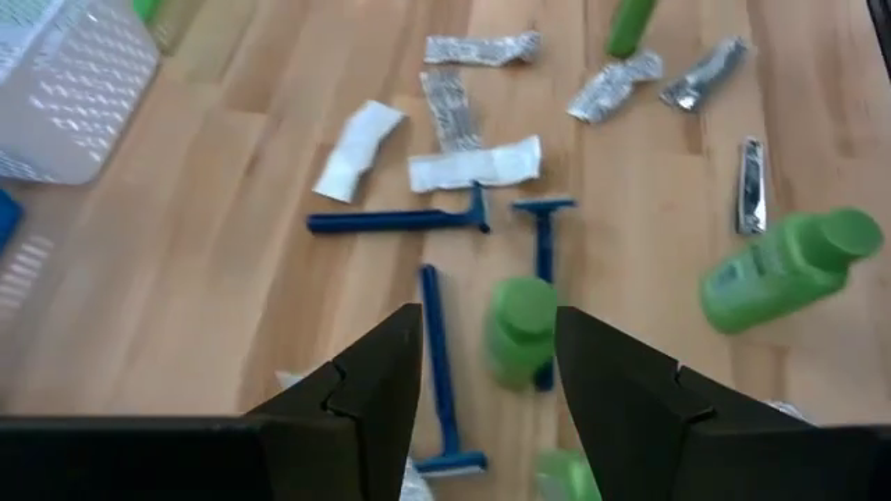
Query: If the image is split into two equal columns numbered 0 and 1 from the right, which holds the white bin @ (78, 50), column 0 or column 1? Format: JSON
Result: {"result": "column 1"}
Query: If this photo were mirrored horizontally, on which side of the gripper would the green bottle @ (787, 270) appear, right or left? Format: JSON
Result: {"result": "left"}
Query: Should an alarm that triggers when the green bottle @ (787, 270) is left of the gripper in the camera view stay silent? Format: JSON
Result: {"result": "yes"}
